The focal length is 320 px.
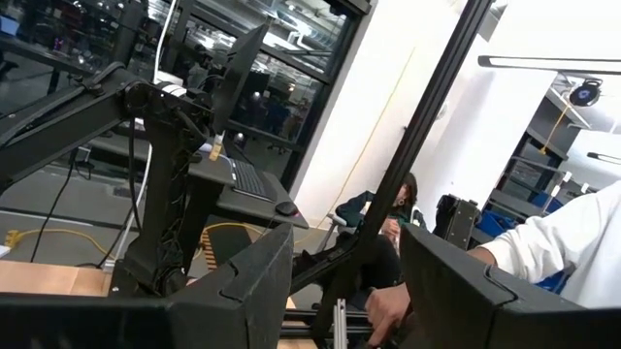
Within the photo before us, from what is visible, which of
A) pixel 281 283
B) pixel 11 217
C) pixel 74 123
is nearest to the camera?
pixel 281 283

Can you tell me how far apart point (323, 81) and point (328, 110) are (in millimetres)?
353

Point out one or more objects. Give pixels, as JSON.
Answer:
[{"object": "white sleeve", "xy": [572, 241]}]

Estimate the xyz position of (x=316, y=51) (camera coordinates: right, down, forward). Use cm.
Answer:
(3.5, -124.8, 310.9)

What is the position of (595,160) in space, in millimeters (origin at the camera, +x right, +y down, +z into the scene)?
(2936, -177, 3231)

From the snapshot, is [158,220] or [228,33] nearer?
[158,220]

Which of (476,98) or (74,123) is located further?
(476,98)

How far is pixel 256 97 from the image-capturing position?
3.104 meters

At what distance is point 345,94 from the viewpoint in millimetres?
2942

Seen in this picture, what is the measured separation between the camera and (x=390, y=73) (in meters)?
2.951

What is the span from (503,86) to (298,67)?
1847 millimetres

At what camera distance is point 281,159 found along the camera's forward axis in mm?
3313

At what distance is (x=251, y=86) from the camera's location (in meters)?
3.070

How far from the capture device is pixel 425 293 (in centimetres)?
8.0

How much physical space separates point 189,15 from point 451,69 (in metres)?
2.780

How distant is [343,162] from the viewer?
10.171 feet

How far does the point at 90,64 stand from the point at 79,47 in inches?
5.82

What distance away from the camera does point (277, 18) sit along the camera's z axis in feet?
9.709
